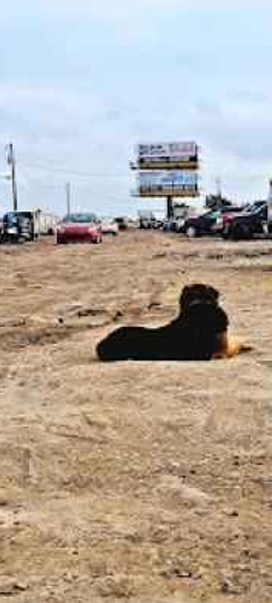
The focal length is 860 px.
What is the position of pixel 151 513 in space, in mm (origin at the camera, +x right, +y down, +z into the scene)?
(69, 946, 3819)

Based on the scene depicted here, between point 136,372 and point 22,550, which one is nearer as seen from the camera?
point 22,550

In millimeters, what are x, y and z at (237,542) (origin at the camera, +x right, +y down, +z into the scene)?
(411, 978, 3460)

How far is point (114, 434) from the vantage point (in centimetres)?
514

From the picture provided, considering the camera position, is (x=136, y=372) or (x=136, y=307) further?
(x=136, y=307)

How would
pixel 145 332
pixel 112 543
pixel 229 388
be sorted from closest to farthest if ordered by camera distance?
pixel 112 543 < pixel 229 388 < pixel 145 332

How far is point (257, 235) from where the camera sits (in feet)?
116

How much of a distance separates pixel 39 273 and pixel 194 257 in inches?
230

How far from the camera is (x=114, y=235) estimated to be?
55.4m

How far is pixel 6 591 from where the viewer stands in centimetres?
306

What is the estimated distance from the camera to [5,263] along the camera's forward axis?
23.2 m

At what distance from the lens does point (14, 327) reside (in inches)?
404

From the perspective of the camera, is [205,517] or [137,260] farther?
[137,260]

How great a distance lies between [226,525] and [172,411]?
1.99 metres

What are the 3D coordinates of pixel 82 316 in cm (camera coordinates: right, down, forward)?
(-70, 20, 1115)

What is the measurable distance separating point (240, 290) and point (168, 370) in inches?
252

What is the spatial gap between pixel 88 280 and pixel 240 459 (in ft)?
40.9

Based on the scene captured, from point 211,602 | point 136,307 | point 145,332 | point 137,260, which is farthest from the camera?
point 137,260

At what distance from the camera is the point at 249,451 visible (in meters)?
4.75

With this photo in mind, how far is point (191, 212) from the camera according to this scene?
6919cm

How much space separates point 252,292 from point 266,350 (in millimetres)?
5105

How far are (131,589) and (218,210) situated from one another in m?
45.6

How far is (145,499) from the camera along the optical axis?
4.01 m
